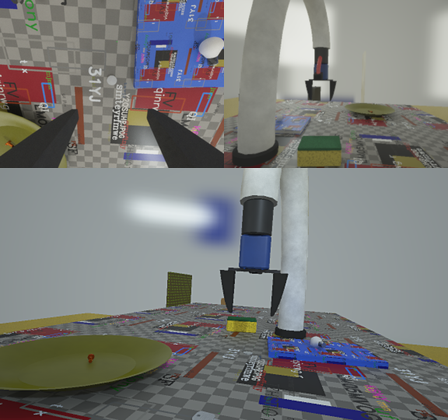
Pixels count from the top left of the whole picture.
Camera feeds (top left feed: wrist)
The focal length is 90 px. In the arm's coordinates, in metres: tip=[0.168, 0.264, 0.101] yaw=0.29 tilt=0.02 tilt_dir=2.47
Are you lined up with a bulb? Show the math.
Bulb: pixel (211, 49)
Spot straight below the gripper: (112, 87)
Offset right in the image ≈ 0.134 m
Offset up in the image ≈ 0.067 m
Image right, in the arm's axes = (cos(yaw), sin(yaw)) = (cos(0.29), sin(0.29)) = (0.958, 0.286)
Image up, in the arm's axes = (-sin(yaw), cos(yaw)) = (-0.286, 0.958)
Move = offset right * image right + offset up * image up = 0.134 * (0.958, 0.286) + 0.067 * (-0.286, 0.958) = (0.109, 0.103) m
Target = tip + move = (0.168, 0.264) + (0.109, 0.103) = (0.277, 0.367) m
Length of the move = sqrt(0.109^2 + 0.103^2) = 0.150 m
Lined up (within 0.02 m)? 0.150 >= 0.02, so no
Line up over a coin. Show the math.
Coin: pixel (111, 80)
Spot straight below the gripper: (112, 87)
Offset right in the image ≈ -0.002 m
Offset up in the image ≈ 0.015 m
Image right, in the arm's axes = (cos(yaw), sin(yaw)) = (cos(0.29), sin(0.29)) = (0.958, 0.286)
Image up, in the arm's axes = (-sin(yaw), cos(yaw)) = (-0.286, 0.958)
Move = offset right * image right + offset up * image up = -0.002 * (0.958, 0.286) + 0.015 * (-0.286, 0.958) = (-0.006, 0.014) m
Target = tip + move = (0.168, 0.264) + (-0.006, 0.014) = (0.162, 0.278) m
Length of the move = sqrt((-0.006)^2 + 0.014^2) = 0.015 m
Lined up before the move (within 0.02 m)? 0.015 < 0.02, so yes
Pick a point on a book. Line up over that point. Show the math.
Book: pixel (177, 44)
Spot straight below the gripper: (112, 87)
Offset right in the image ≈ 0.100 m
Offset up in the image ≈ 0.077 m
Image right, in the arm's axes = (cos(yaw), sin(yaw)) = (cos(0.29), sin(0.29)) = (0.958, 0.286)
Image up, in the arm's axes = (-sin(yaw), cos(yaw)) = (-0.286, 0.958)
Move = offset right * image right + offset up * image up = 0.100 * (0.958, 0.286) + 0.077 * (-0.286, 0.958) = (0.074, 0.102) m
Target = tip + move = (0.168, 0.264) + (0.074, 0.102) = (0.242, 0.366) m
Length of the move = sqrt(0.074^2 + 0.102^2) = 0.126 m
Lined up before the move (within 0.02 m)? 0.126 >= 0.02, so no
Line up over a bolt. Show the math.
Bolt: pixel (9, 144)
Spot straight below the gripper: (112, 87)
Offset right in the image ≈ -0.241 m
Offset up in the image ≈ -0.136 m
Image right, in the arm's axes = (cos(yaw), sin(yaw)) = (cos(0.29), sin(0.29)) = (0.958, 0.286)
Image up, in the arm's axes = (-sin(yaw), cos(yaw)) = (-0.286, 0.958)
Move = offset right * image right + offset up * image up = -0.241 * (0.958, 0.286) + (-0.136) * (-0.286, 0.958) = (-0.192, -0.199) m
Target = tip + move = (0.168, 0.264) + (-0.192, -0.199) = (-0.024, 0.065) m
Length of the move = sqrt((-0.192)^2 + (-0.199)^2) = 0.277 m
Lined up before the move (within 0.02 m)? 0.277 >= 0.02, so no
